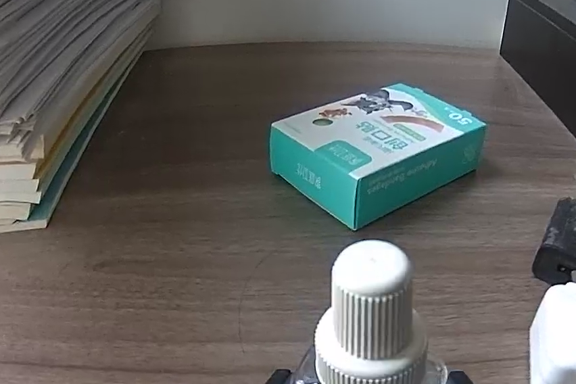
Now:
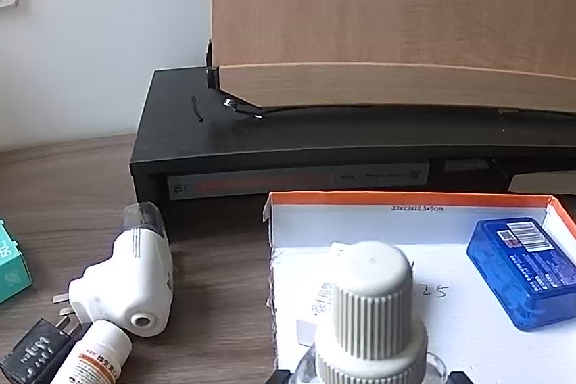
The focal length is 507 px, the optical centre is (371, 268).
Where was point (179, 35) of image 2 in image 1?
out of view
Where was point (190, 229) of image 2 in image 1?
out of view
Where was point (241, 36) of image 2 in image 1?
out of view
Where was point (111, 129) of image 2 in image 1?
[434, 38]
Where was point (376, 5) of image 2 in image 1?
out of view
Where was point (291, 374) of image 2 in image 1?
on the gripper
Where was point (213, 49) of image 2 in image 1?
out of view
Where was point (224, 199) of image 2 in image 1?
out of view
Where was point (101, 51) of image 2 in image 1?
out of view
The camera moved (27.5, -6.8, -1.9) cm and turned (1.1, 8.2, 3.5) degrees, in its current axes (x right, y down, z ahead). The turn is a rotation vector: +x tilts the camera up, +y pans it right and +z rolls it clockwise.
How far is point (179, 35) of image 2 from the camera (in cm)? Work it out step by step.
Same point in image 1: out of view, so can't triangulate
Depth by eye: about 46.0 cm
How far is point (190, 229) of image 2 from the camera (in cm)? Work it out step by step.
Same point in image 1: out of view, so can't triangulate
Depth by eye: about 39.1 cm
